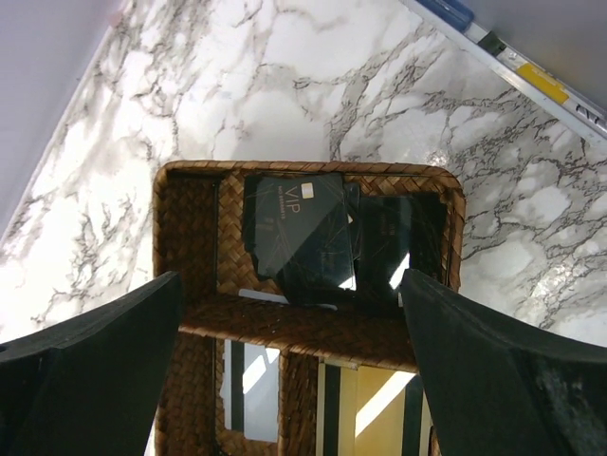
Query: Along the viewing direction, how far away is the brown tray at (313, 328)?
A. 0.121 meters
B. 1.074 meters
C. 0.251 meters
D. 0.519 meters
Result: C.
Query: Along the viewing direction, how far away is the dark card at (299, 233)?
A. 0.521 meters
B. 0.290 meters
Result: B.
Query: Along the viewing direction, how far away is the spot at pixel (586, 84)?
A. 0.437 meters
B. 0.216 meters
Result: B.
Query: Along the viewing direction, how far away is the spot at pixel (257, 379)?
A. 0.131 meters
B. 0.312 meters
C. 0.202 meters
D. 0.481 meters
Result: B.
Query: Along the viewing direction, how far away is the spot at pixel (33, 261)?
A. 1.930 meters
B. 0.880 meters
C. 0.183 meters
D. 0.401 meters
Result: D.
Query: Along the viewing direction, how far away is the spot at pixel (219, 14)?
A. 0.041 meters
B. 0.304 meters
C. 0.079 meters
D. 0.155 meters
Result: B.
